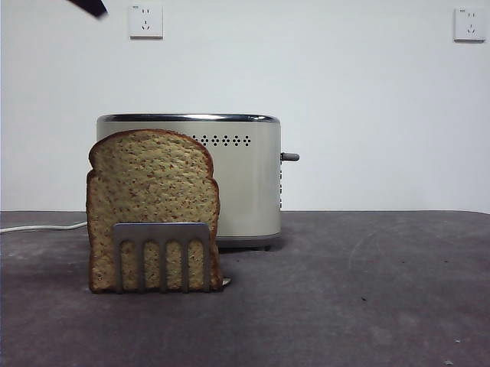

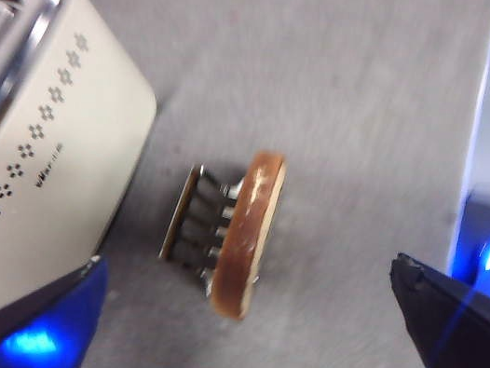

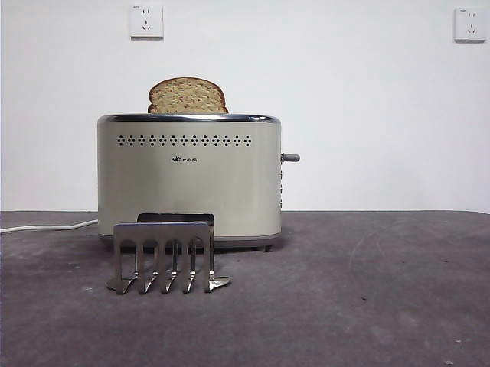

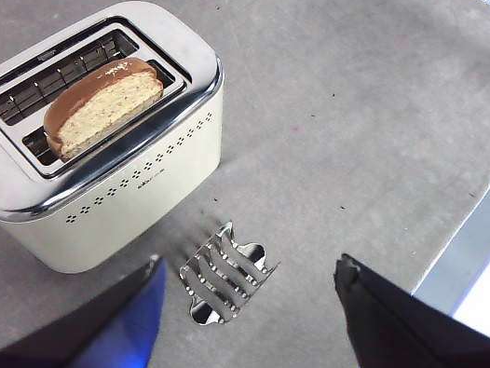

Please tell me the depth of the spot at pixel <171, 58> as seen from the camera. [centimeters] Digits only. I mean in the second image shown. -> 45.3
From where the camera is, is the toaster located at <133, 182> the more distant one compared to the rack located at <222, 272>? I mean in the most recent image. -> no
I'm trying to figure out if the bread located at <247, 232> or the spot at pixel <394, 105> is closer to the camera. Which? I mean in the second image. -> bread located at <247, 232>
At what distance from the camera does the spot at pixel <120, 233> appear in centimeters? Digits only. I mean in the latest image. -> 45.7
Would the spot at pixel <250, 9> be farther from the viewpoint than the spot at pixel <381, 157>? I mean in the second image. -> yes
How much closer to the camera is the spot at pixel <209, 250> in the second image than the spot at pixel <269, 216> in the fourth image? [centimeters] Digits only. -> 16.5
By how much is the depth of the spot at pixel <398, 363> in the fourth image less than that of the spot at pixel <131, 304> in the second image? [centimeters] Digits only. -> 28.4
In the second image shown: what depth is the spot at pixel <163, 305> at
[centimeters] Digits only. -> 37.1
